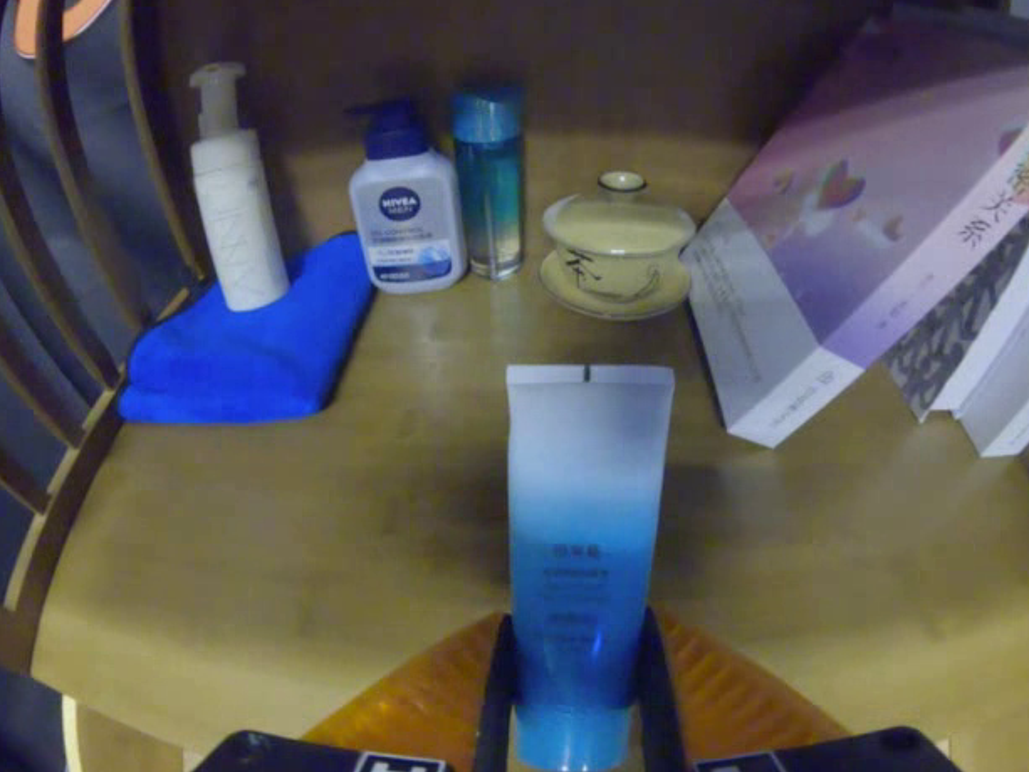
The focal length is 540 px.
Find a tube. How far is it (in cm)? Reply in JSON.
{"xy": [585, 531], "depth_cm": 11.6}
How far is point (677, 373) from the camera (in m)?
0.27
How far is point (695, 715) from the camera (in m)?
0.08
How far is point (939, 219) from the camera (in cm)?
14.4
